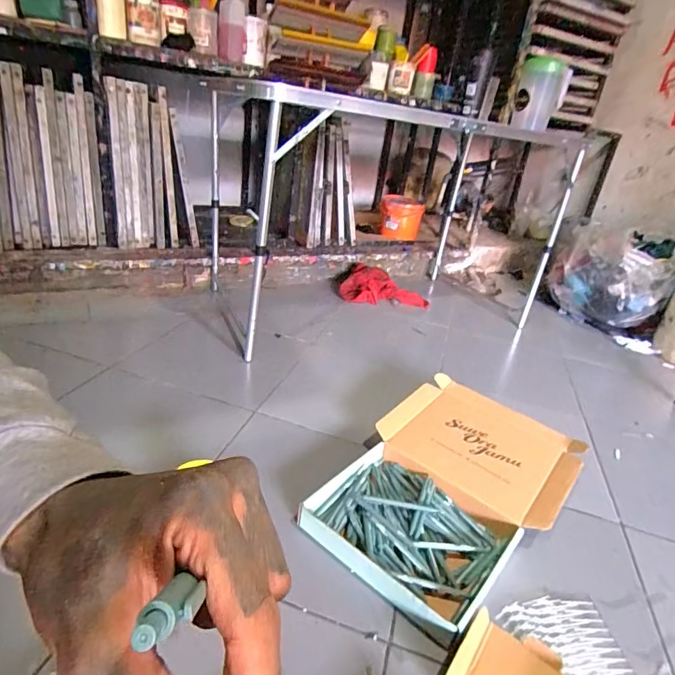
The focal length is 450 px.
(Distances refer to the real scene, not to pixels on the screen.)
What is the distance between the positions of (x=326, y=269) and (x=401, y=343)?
491mm

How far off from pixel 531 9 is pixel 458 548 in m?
1.81

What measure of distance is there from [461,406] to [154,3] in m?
1.41

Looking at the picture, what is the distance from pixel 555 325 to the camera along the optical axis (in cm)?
177.6

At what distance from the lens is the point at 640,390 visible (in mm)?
1389

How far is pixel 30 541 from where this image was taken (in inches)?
7.00

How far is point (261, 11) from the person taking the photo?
163.6 centimetres

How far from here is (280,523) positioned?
0.79 m

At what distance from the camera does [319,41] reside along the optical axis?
1.46 metres

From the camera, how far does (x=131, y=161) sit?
1.42m

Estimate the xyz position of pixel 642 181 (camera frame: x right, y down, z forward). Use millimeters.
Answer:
(1349, -690, 2001)

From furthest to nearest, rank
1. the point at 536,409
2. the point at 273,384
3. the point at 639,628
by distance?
the point at 536,409
the point at 273,384
the point at 639,628

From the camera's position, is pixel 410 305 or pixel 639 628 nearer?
pixel 639 628

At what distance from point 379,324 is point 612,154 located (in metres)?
1.49

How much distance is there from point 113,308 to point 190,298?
24.4 centimetres

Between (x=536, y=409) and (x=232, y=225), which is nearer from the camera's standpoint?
(x=536, y=409)

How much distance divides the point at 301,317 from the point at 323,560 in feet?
3.09

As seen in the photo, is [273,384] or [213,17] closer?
[273,384]

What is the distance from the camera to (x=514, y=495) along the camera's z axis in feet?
2.77

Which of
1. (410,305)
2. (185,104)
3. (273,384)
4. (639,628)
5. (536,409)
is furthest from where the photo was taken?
(185,104)

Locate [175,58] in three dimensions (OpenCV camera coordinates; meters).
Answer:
(-0.497, -0.858, 1.391)

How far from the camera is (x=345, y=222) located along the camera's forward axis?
1.83m

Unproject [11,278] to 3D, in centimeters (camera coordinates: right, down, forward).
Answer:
(-95.4, -17.2, 132.5)
